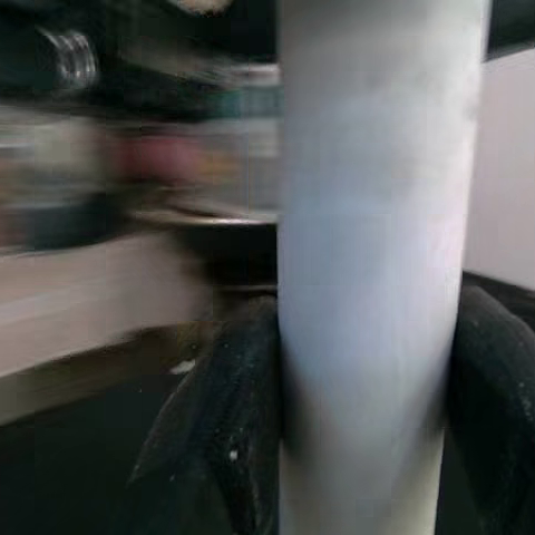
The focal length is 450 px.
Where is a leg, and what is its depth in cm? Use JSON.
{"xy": [371, 223], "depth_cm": 6.6}
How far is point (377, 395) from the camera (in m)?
0.07
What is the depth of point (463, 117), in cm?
6.7
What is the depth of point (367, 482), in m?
0.08
